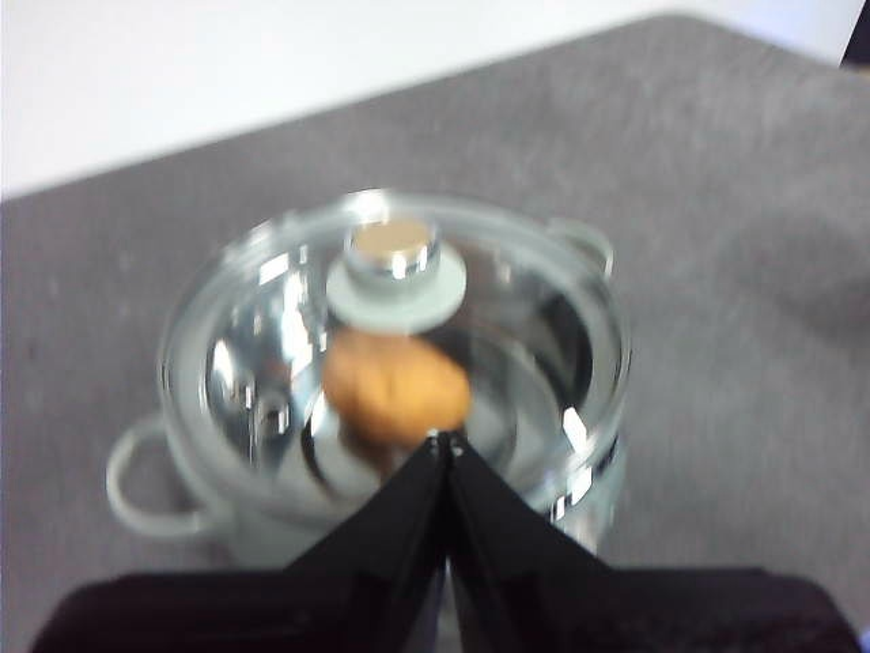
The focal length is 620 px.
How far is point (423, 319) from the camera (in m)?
0.288
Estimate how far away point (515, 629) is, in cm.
6.6
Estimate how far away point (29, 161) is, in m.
0.665
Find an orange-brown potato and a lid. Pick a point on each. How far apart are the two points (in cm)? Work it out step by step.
Orange-brown potato: at (390, 387), depth: about 34.4 cm
Lid: at (378, 309), depth: about 29.3 cm
Offset across the image: about 4.2 cm
Depth offset = 34.4 - 29.3 = 5.1 cm
Total distance = sqrt(offset across the image^2 + depth offset^2) = sqrt(4.2^2 + 5.1^2) = 6.6 cm
